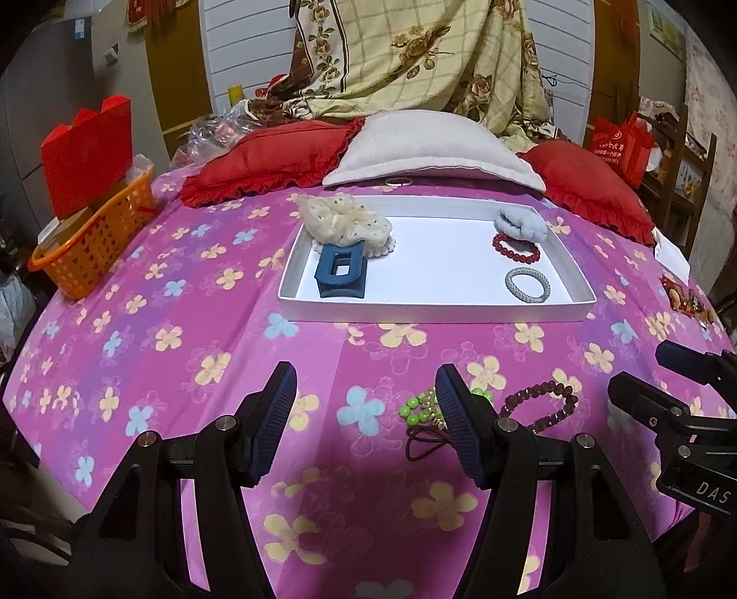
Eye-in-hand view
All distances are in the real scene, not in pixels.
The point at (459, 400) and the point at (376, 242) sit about 24 cm from each other.
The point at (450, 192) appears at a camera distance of 47 cm.
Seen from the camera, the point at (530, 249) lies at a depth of 34 cm.
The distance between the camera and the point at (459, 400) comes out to 9 cm.
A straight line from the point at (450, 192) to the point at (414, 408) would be 40 cm long.
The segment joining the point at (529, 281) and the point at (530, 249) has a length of 7 cm.
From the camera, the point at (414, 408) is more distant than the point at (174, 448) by 14 cm.
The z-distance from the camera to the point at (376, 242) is 31 cm.
